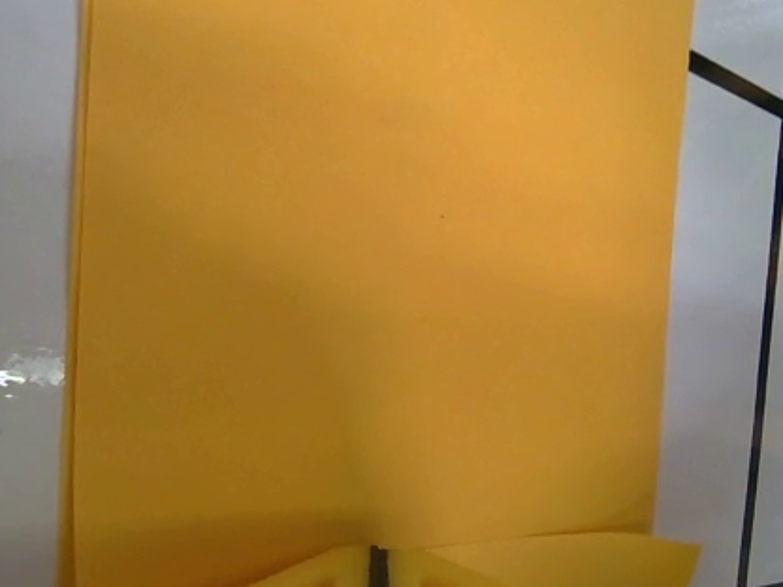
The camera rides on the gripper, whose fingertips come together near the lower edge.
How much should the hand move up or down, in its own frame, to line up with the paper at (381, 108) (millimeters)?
It's 54mm up in the gripper's frame.

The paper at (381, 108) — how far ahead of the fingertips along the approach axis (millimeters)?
28mm along the approach axis.

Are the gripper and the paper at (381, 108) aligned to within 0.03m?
no

